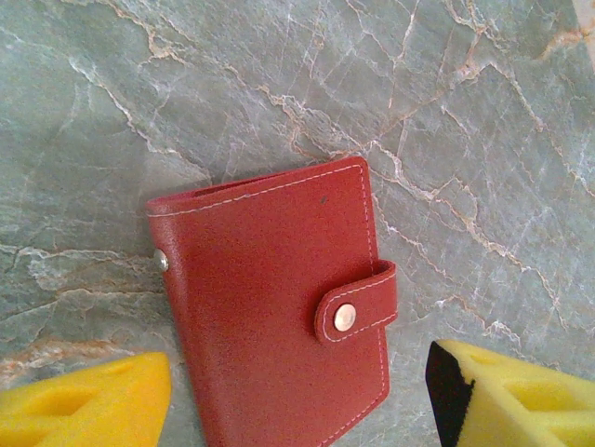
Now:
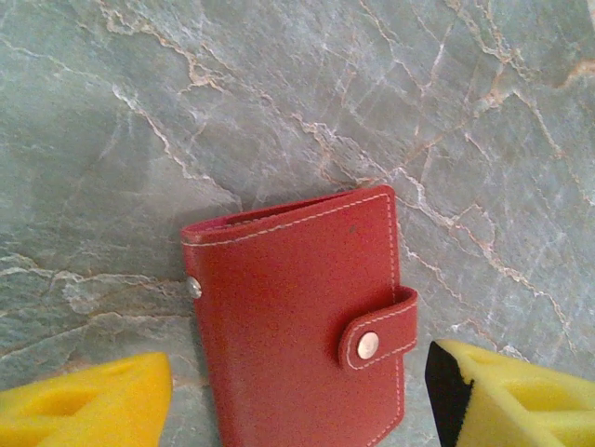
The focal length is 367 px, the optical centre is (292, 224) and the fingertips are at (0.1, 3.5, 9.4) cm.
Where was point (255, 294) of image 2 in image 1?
[226, 264]
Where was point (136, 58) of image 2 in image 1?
[92, 29]
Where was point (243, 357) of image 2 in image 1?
[217, 331]
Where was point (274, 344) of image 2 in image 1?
[249, 316]
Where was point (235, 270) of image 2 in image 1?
[203, 240]
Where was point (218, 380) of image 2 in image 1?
[193, 356]
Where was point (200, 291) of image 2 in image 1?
[168, 263]
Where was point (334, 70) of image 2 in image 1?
[300, 41]
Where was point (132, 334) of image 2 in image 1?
[103, 311]
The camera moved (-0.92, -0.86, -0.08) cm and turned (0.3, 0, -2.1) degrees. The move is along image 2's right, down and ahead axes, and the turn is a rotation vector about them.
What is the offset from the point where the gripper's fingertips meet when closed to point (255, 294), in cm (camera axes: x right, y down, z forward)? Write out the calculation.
Match in image 1: (226, 264)
Lens distortion: small
With the camera's turn undone = (226, 264) rotated by (-0.3, 0, 2.1) degrees = (225, 263)
Shift in y = 263 - 294 = -31 px
Pixels from centre = 263 - 224 = 39 px
Depth = (focal length * move down - pixels from centre * move ahead) / shift = (367 * (-0.86) - 39 * (-0.08)) / (-31) = (-315.62 - (-3.12)) / (-31) = -312.5 / (-31) = 10.1 cm
Right of the camera = (x - centre x) * depth / focal length = (255 - 292) * 10.1 / 367 = -1.0 cm
Down from the camera = (y - centre y) * depth / focal length = (294 - 224) * 10.1 / 367 = 1.9 cm
From the fingertips = (right, down, depth) - fingertips = (-1.0, 1.9, 10.1) - (0.1, 3.5, 9.4) = (-1.1, -1.6, 0.7) cm
Between the fingers? maybe
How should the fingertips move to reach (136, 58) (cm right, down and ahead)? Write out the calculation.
Match in image 1: (92, 29)
Lens distortion: small
With the camera's turn undone = (92, 29) rotated by (-0.3, 0, 2.1) degrees = (100, 24)
Shift in x = 100 - 136 = -36 px
Pixels from centre = 100 - 292 = -192 px
Depth = (focal length * move right - pixels from centre * move ahead) / shift = (367 * (-0.92) - (-192) * (-0.08)) / (-36) = (-337.64 - 15.36) / (-36) = -353 / (-36) = 9.8 cm
Right of the camera = (x - centre x) * depth / focal length = (136 - 292) * 9.8 / 367 = -4.2 cm
Down from the camera = (y - centre y) * depth / focal length = (58 - 224) * 9.8 / 367 = -4.4 cm
From the fingertips = (right, down, depth) - fingertips = (-4.2, -4.4, 9.8) - (0.1, 3.5, 9.4) = (-4.3, -7.9, 0.4) cm
Between the fingers? no
